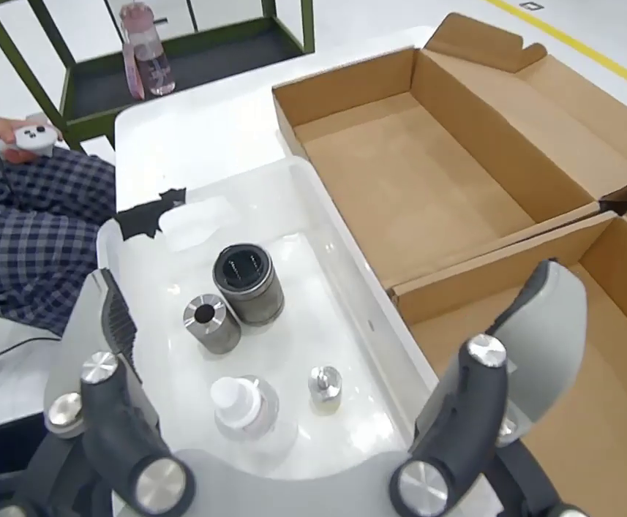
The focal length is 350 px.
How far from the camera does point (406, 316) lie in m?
0.305

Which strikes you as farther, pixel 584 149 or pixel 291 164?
pixel 584 149

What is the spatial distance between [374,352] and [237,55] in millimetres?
1022

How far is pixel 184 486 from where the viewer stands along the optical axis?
0.057 meters

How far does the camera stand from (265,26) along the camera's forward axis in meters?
1.084

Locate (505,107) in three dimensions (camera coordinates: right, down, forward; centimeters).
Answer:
(22.4, -17.7, 39.4)

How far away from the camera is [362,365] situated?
314 millimetres

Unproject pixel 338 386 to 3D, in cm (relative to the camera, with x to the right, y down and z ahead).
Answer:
(1.9, 10.6, 29.6)

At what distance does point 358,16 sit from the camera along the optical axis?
80.27 inches

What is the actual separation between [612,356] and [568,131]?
0.903ft

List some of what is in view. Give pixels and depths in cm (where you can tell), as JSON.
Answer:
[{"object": "sleeve", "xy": [246, 284], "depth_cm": 29.3}, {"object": "cylinder", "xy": [209, 322], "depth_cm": 29.4}, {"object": "knob", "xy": [324, 387], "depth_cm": 28.9}, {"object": "bottle", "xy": [242, 406]}]

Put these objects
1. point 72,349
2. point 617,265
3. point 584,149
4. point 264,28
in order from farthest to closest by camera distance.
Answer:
point 264,28, point 584,149, point 617,265, point 72,349

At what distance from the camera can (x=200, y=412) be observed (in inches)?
11.96

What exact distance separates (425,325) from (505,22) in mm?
2354

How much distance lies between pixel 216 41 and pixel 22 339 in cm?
96.7

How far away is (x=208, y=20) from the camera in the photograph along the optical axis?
5.842ft

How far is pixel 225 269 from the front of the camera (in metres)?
0.305
